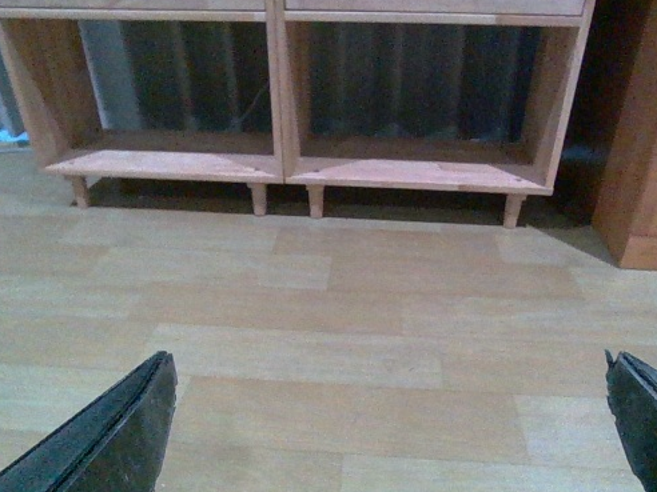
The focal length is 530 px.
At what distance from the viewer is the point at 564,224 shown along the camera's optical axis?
1.211 meters

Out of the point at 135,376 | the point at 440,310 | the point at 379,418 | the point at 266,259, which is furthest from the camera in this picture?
the point at 266,259

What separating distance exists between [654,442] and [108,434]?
0.282ft

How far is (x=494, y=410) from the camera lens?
0.758 m

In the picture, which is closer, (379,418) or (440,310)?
(379,418)

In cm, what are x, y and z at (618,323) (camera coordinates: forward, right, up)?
(91.0, 50.9, -13.6)

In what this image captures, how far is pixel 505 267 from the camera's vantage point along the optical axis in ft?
3.501

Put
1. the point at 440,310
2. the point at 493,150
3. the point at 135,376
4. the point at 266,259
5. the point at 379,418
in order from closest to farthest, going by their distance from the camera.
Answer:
the point at 135,376
the point at 379,418
the point at 440,310
the point at 266,259
the point at 493,150

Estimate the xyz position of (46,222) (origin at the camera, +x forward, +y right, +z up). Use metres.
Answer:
(1.217, -0.639, 0.054)

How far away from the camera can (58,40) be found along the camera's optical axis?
1.212 metres

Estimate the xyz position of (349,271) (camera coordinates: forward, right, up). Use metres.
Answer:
(1.059, 0.042, -0.051)

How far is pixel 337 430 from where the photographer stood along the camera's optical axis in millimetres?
732

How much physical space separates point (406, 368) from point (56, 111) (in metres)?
0.991

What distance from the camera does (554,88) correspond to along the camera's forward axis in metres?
1.089

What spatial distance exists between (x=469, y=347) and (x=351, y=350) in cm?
19.5

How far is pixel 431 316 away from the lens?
0.940 m

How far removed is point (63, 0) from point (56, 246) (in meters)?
0.481

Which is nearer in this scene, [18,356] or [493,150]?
[18,356]

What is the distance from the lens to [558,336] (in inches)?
35.00

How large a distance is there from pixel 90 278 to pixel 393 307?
0.579 metres

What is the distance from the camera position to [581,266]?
1.066 m

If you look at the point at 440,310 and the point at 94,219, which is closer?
the point at 440,310

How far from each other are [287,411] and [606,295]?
2.098 feet
